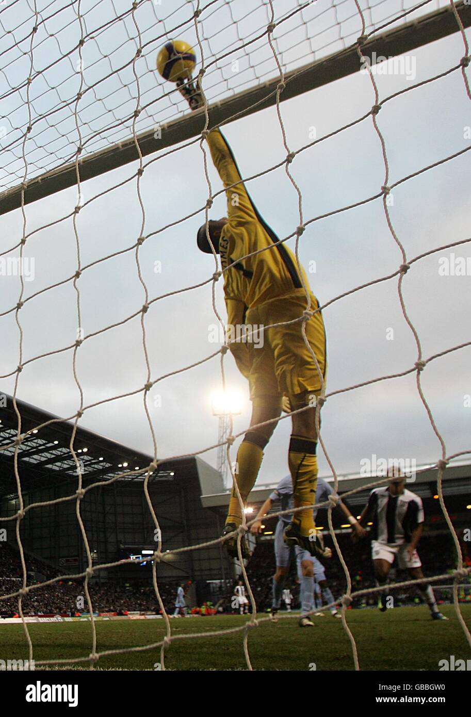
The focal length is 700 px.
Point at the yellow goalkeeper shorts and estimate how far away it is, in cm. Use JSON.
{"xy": [285, 347], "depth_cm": 287.4}
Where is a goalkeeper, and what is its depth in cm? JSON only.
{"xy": [277, 347], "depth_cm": 289.5}
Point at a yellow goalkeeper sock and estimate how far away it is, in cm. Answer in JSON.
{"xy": [303, 479], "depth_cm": 271.5}
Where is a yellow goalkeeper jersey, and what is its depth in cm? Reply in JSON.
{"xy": [246, 241], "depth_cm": 309.8}
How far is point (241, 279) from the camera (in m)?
3.100
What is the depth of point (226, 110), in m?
2.566
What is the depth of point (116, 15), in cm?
282.6
